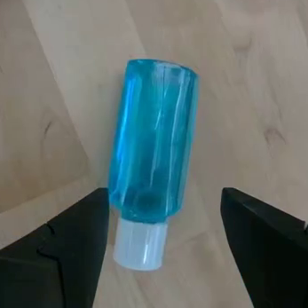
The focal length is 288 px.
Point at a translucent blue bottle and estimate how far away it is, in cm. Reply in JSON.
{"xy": [152, 155], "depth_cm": 11.9}
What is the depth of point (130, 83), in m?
0.123
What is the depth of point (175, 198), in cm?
12.2
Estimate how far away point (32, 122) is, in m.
0.129
